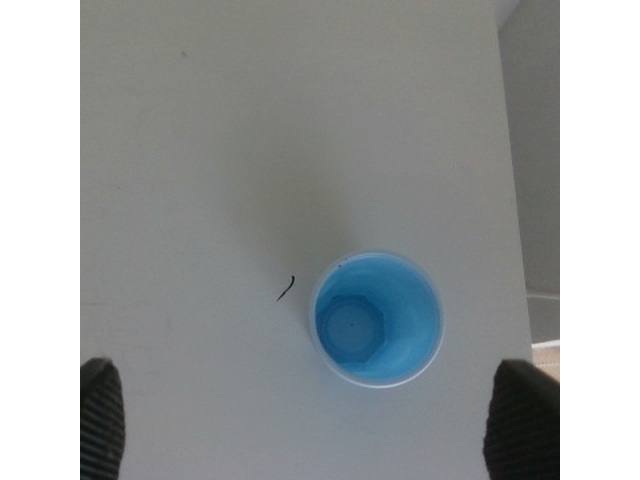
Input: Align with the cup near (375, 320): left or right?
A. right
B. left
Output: A
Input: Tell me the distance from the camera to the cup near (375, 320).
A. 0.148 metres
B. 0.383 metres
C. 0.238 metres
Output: B
